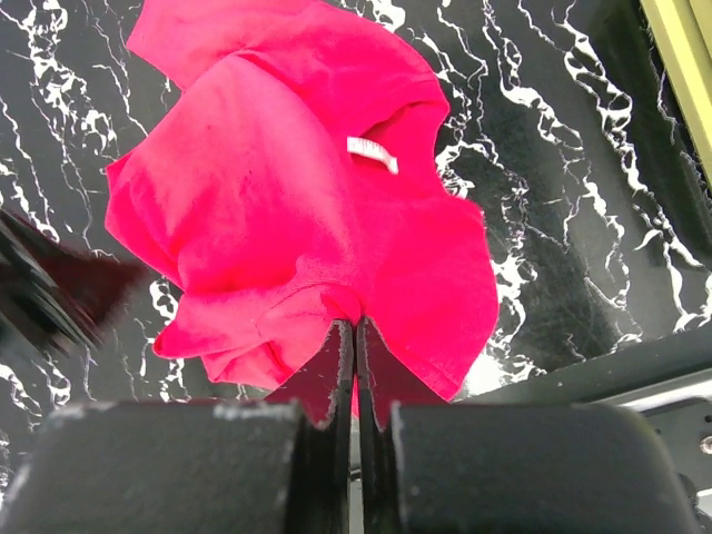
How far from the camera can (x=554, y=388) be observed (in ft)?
1.255

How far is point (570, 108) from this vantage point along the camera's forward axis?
36.5 cm

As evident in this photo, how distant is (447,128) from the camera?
38.4 centimetres

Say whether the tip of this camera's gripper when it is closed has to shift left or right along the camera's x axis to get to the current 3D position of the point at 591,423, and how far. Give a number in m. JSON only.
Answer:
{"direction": "right", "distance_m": 0.020}

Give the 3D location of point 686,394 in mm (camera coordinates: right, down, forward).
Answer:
(271, 102, 357)

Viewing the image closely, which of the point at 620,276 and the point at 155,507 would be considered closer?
the point at 155,507

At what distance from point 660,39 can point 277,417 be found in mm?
438

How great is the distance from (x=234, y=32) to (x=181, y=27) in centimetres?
6.3

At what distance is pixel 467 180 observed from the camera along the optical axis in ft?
1.255

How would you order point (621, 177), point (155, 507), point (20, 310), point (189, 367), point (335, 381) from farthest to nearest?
point (189, 367) → point (621, 177) → point (20, 310) → point (335, 381) → point (155, 507)

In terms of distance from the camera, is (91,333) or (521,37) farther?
(521,37)

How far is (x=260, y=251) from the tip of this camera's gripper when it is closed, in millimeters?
238

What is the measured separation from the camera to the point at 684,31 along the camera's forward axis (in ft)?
1.058

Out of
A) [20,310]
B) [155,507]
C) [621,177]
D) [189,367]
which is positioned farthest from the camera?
[189,367]

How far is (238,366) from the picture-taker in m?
0.411

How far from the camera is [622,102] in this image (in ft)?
1.175

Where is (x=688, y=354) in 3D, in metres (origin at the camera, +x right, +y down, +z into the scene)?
(0.274, 0.069, 0.360)

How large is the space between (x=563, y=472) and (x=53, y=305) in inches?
11.56

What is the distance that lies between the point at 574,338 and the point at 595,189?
0.419ft

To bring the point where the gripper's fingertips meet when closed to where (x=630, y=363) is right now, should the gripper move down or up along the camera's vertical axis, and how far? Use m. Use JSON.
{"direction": "down", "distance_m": 0.059}

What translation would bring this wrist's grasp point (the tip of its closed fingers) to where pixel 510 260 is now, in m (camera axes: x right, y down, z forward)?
(0.132, -0.029, 0.230)

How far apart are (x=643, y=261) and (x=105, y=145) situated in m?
0.522

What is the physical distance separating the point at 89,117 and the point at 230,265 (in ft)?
0.777

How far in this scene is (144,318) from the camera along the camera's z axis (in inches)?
17.52

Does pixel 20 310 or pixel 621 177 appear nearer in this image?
pixel 20 310

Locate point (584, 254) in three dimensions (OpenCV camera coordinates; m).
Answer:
(0.190, -0.015, 0.368)

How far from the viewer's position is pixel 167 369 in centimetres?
44.2
